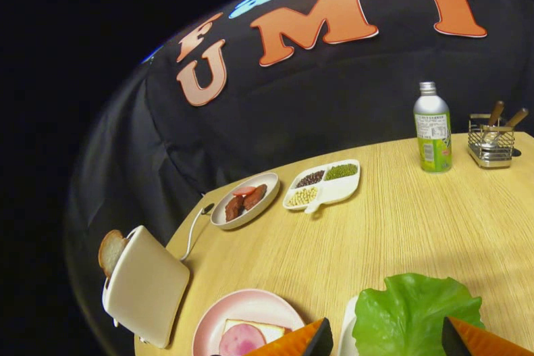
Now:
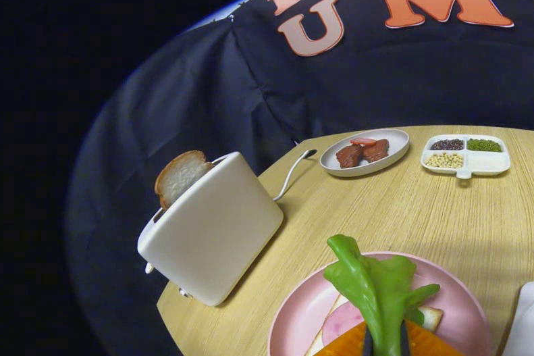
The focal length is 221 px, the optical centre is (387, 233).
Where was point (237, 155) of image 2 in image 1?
[141, 228]
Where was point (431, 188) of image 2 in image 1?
[290, 226]
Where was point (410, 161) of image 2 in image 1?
[279, 202]
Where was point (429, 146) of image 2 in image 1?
[294, 185]
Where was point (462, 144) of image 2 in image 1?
[322, 175]
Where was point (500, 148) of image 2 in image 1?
[355, 170]
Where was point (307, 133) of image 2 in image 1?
[211, 183]
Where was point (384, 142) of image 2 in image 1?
[262, 188]
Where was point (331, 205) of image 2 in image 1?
[220, 255]
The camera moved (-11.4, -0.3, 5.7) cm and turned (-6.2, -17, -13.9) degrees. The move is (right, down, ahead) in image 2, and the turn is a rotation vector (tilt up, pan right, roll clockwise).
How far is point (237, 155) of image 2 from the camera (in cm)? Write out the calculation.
Same point in image 1: (141, 228)
Lens distortion: too large to triangulate
Estimated depth ~ 24.3 cm
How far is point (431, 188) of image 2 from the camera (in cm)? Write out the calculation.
Same point in image 1: (290, 226)
Lens distortion: too large to triangulate
Estimated depth ~ 33.3 cm
